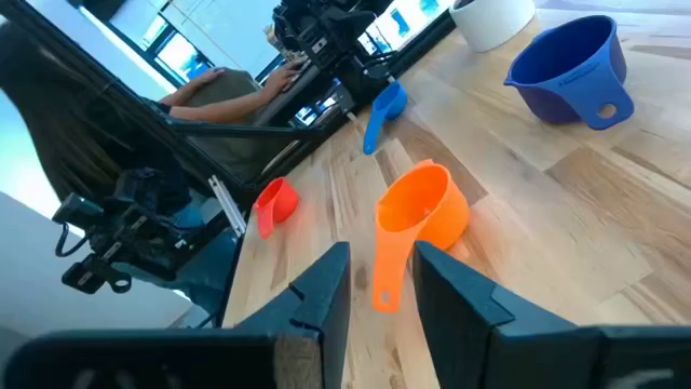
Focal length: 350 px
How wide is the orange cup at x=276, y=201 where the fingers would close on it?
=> 8.7cm
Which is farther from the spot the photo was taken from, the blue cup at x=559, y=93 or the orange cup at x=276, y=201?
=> The orange cup
